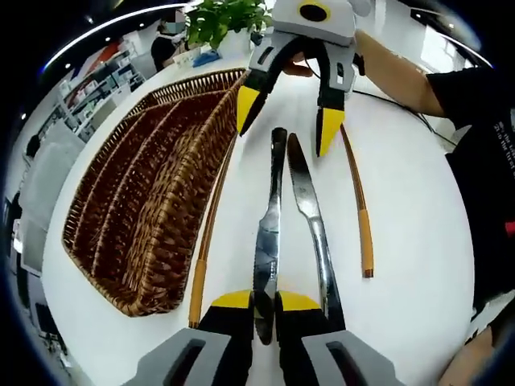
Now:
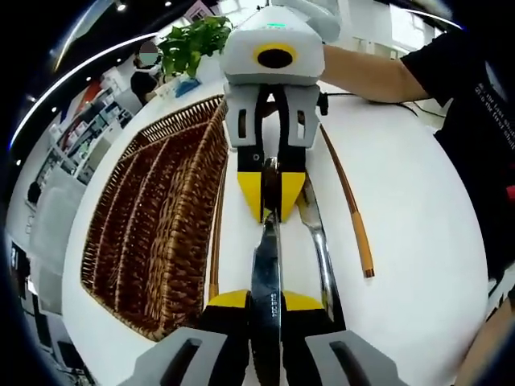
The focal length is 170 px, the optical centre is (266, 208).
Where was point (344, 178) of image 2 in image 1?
[356, 174]
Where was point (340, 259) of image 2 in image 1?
[342, 254]
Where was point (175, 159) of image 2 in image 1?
[183, 124]
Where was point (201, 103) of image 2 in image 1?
[221, 73]
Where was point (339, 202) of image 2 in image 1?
[349, 196]
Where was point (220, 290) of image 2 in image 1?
[209, 271]
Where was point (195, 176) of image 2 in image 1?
[203, 139]
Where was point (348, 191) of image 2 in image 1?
[359, 188]
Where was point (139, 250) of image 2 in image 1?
[127, 212]
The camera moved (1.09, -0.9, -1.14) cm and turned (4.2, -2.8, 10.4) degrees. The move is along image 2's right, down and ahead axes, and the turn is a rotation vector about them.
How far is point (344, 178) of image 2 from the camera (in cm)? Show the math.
Same point in image 1: (356, 174)
Lens distortion: too large to triangulate
Depth ≈ 16.5 cm
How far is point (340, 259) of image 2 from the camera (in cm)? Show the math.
Same point in image 1: (342, 254)
Lens distortion: too large to triangulate
Depth ≈ 13.0 cm
